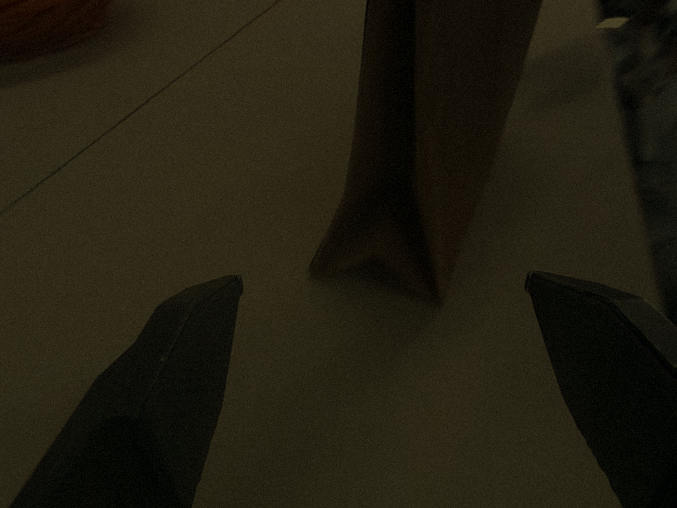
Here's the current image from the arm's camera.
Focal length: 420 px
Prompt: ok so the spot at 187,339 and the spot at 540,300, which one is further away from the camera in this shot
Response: The spot at 540,300 sits farther back.

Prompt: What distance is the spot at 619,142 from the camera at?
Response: About 13.4 inches from the camera.

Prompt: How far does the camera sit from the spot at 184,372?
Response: I'd say 2.6 inches.

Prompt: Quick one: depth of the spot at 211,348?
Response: Maybe 3.1 inches.

